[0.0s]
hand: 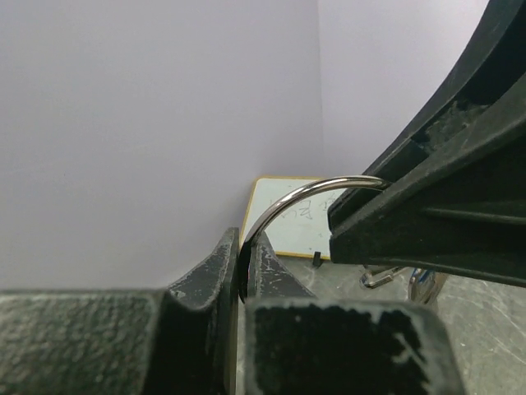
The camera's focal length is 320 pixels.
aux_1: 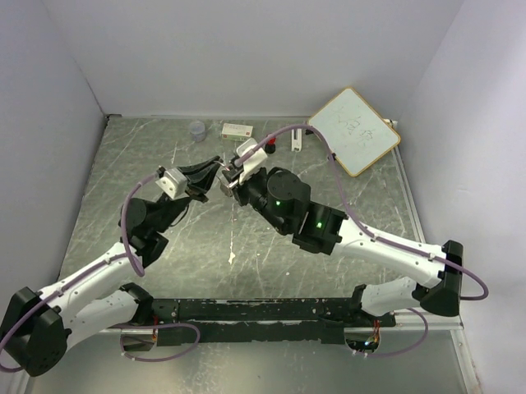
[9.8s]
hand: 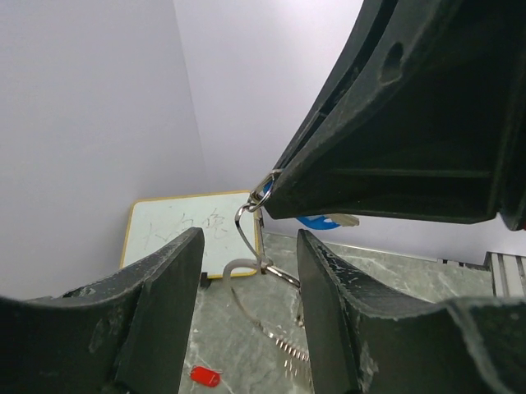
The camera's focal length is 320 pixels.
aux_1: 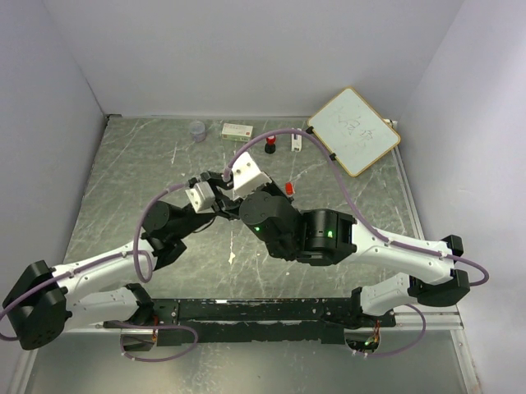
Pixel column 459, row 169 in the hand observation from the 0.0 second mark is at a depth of 9.2 centimeters.
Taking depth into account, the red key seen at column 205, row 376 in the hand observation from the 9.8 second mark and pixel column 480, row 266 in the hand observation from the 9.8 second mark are 56.1 centimeters apart.
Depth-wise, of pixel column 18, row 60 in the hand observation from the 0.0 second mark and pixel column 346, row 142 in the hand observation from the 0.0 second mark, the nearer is pixel column 18, row 60 in the hand observation from the 0.0 second mark.
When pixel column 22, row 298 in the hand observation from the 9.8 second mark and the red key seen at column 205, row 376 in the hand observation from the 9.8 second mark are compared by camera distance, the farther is pixel column 22, row 298 in the hand observation from the 9.8 second mark.
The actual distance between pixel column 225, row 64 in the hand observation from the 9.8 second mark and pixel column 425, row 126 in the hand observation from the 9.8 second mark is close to 75.9 centimeters.
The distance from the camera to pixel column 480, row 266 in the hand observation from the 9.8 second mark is 63.9 centimeters.
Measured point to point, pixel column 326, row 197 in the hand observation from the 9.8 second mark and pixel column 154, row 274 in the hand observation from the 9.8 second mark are 6.9 centimeters apart.
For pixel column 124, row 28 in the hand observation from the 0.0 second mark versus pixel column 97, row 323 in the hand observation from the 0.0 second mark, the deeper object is pixel column 124, row 28 in the hand observation from the 0.0 second mark.
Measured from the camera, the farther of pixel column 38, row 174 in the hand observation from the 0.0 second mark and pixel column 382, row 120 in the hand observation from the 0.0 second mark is pixel column 382, row 120 in the hand observation from the 0.0 second mark.
